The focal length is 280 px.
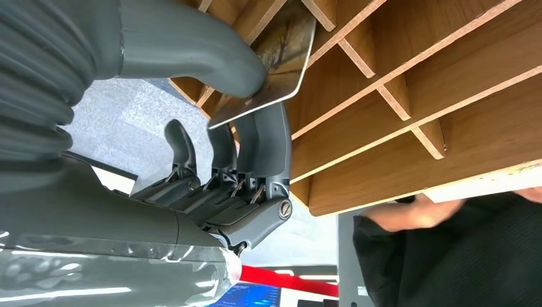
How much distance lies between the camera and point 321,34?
11.1 cm

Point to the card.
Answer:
(282,61)

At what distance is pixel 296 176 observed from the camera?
173 mm

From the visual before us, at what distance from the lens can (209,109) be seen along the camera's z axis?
0.558ft
